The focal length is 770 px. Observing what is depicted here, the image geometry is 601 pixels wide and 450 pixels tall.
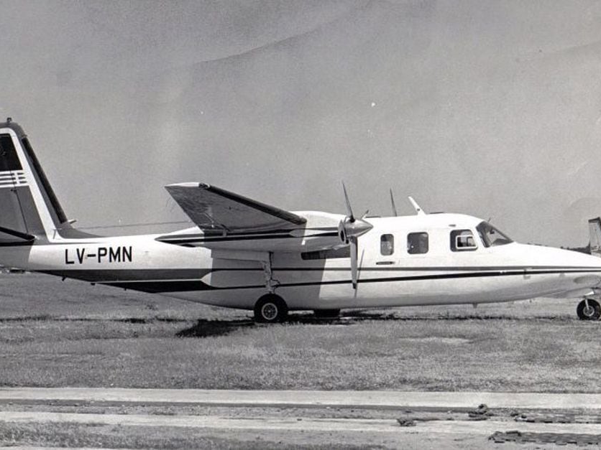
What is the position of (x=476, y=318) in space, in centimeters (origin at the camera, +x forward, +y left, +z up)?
(2040, -461, -244)

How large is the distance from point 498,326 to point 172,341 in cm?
693

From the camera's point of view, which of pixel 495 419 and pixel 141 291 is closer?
pixel 495 419

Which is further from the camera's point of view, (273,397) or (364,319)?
(364,319)

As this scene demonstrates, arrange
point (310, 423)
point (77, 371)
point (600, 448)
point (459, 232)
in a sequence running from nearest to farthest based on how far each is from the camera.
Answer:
point (600, 448)
point (310, 423)
point (77, 371)
point (459, 232)

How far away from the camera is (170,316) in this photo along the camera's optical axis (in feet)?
78.3

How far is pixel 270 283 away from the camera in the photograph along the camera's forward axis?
20095 millimetres

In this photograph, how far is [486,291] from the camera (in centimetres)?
1917

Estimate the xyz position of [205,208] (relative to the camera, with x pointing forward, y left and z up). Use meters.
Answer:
(17.78, 2.18, 0.38)

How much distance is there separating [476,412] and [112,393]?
464cm

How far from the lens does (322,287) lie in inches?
788

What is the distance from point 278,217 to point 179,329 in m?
3.59

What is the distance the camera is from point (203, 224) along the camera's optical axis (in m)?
18.9

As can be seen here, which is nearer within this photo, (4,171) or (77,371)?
(77,371)

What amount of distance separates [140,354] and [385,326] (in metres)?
6.25

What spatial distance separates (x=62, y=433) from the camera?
746 centimetres

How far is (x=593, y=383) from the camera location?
1005 cm

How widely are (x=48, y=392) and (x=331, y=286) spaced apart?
1063 centimetres

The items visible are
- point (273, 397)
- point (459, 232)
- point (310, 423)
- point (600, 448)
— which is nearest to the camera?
point (600, 448)

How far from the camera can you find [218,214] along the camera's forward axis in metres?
18.2

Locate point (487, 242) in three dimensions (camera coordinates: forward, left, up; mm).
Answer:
(19277, -4615, -444)

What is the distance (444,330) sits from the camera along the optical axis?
16283 mm

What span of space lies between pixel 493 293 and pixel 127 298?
20.6m
